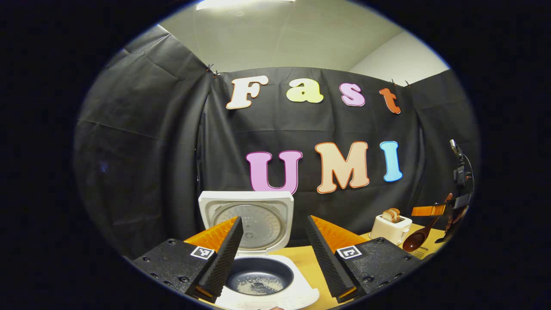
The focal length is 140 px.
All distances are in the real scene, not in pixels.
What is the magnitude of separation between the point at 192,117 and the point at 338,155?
0.831m

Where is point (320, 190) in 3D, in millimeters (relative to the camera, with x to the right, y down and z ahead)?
(225, 193, 645)

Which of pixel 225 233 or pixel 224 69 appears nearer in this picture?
pixel 225 233

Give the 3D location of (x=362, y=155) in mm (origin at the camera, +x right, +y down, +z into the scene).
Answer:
(475, -3, 644)

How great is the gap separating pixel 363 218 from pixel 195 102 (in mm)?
1278

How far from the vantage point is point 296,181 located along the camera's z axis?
0.675 meters

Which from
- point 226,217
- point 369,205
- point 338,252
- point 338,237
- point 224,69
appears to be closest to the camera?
point 338,252

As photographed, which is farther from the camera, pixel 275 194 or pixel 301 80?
pixel 301 80

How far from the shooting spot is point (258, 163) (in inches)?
28.39

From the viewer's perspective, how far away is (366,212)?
0.619 m

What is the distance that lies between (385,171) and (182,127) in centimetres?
119.2

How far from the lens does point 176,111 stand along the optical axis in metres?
0.528

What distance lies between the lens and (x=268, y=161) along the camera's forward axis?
0.718m

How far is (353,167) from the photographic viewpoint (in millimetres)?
641

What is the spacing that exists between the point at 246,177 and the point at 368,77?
4.042 ft

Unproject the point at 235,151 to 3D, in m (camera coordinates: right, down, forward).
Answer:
(-0.220, -0.027, 0.738)

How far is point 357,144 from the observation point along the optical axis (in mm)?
653

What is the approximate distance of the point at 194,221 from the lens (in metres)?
0.566

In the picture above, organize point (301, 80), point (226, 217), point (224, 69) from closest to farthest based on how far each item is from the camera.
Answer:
point (226, 217)
point (301, 80)
point (224, 69)

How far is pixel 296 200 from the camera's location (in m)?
0.659

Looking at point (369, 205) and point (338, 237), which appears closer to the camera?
point (338, 237)

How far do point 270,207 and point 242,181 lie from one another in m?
0.445

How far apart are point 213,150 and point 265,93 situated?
504 mm
